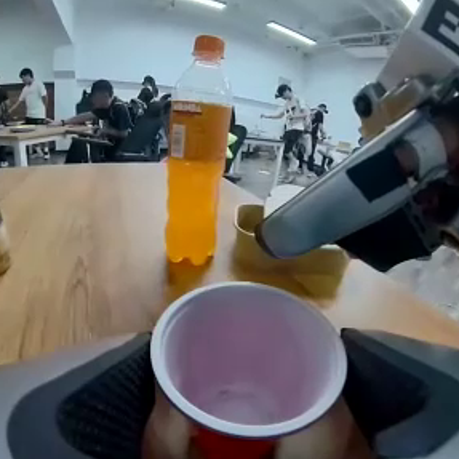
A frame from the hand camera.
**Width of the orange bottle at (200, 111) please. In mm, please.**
55

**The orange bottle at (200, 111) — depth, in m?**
0.212

